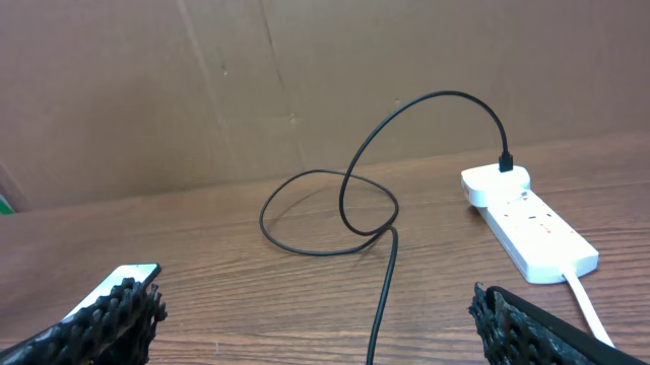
the surface at (27, 81) distance to camera: 0.697 m
the surface at (438, 178) camera depth: 0.521 m
the surface at (121, 24) camera distance: 0.592 m
lens-to-surface at (570, 128) distance: 0.548 m
lens-to-surface at (62, 248) distance: 0.592 m
the surface at (123, 28) distance from viewpoint: 0.594 m
the surface at (327, 70) distance to camera: 0.567 m
